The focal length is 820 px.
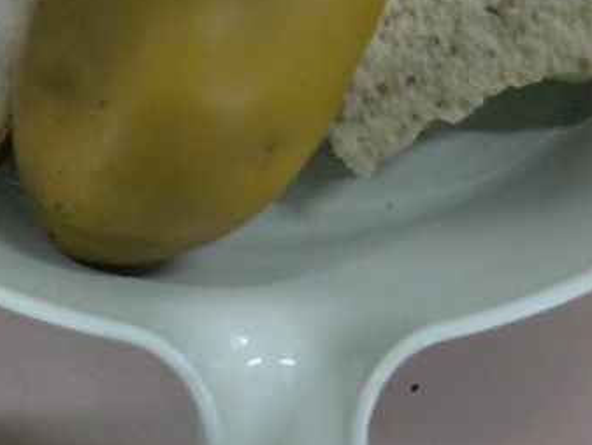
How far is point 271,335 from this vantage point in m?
0.155

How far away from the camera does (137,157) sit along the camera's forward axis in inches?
5.18

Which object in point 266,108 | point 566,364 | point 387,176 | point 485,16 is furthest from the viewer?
point 566,364

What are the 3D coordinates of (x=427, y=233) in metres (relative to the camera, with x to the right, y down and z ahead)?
(0.029, 0.002, 0.186)

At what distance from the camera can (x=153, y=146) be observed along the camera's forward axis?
0.131m

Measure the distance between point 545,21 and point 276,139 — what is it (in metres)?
0.070

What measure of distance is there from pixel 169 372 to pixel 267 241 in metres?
0.049

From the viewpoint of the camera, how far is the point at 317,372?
149mm

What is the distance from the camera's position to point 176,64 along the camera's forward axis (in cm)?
12.6

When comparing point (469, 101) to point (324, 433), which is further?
point (469, 101)

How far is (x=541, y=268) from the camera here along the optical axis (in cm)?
15.6

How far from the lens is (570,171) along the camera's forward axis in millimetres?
184

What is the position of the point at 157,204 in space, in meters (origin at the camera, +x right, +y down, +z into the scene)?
(-0.024, -0.003, 0.138)

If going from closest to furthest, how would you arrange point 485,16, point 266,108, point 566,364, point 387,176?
point 266,108 < point 485,16 < point 387,176 < point 566,364

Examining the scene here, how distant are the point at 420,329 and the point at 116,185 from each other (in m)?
0.058

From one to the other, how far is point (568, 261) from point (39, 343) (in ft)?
0.428

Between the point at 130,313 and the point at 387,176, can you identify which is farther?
the point at 387,176

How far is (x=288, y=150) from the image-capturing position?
0.464 ft

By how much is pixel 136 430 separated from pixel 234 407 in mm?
78

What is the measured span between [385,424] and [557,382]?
0.155 feet

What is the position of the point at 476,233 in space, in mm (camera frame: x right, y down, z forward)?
(38, 2, 179)

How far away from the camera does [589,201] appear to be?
16.9 centimetres

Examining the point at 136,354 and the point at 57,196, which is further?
the point at 136,354
